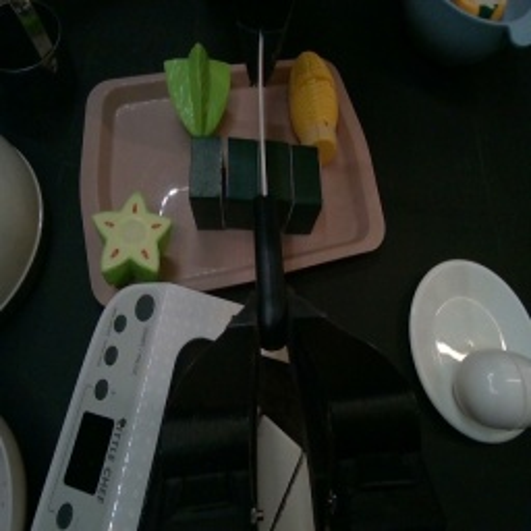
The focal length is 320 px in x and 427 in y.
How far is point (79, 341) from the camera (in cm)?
21.9
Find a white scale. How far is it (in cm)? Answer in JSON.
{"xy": [135, 384], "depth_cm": 18.7}
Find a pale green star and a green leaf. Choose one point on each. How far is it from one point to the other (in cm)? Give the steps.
Pale green star: at (129, 235), depth ≈ 21.3 cm
Green leaf: at (204, 88), depth ≈ 26.4 cm
Gap in the image plane ≈ 10.3 cm
Depth gap = 26.4 − 21.3 = 5.1 cm
Distance = √(gap in the image plane² + depth gap²) = √(10.3² + 5.1²) = 11.5 cm
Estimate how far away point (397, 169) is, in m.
0.294
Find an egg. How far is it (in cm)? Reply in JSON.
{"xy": [492, 390], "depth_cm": 19.8}
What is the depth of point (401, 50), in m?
0.347
